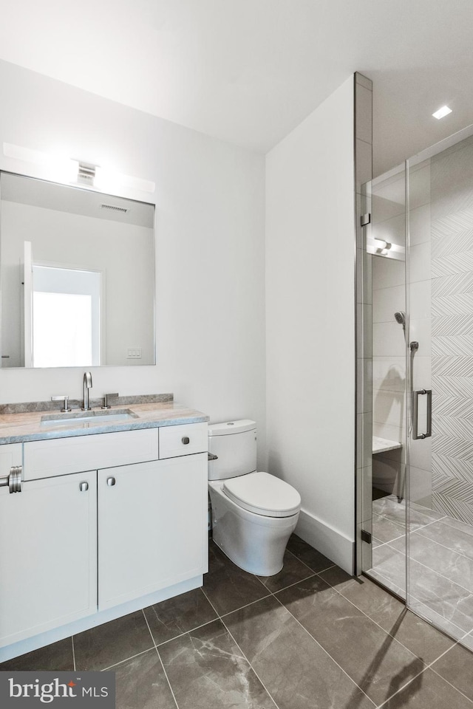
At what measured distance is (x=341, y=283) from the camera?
1.99 m

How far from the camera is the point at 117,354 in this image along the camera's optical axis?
207cm

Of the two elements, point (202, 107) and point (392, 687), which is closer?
point (392, 687)

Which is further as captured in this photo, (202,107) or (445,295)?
(202,107)

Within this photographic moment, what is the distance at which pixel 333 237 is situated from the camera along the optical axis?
6.67ft

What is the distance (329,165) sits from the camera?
205cm

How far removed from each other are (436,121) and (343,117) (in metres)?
0.74

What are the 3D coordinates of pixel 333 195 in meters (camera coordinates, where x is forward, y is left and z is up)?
(2.03, -0.55, 0.90)

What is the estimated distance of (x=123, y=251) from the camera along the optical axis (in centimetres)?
211

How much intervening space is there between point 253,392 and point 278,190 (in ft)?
4.72

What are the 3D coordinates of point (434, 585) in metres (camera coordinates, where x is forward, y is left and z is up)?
(1.61, -0.89, -1.04)

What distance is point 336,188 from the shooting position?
6.58 ft

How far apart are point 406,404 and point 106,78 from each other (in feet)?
7.49

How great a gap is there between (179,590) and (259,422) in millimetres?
1167

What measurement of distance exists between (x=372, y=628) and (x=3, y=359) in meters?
2.10

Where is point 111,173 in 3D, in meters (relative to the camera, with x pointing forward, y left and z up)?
(2.03, 0.71, 1.03)

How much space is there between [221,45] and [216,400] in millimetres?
1919

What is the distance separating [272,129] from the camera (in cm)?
235

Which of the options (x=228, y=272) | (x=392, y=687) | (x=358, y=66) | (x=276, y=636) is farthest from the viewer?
(x=228, y=272)

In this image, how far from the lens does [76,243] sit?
6.51ft

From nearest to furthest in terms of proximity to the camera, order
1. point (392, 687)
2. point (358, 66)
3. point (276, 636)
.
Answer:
point (392, 687), point (276, 636), point (358, 66)

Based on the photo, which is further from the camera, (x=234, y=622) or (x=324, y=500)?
(x=324, y=500)

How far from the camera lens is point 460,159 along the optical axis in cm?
153
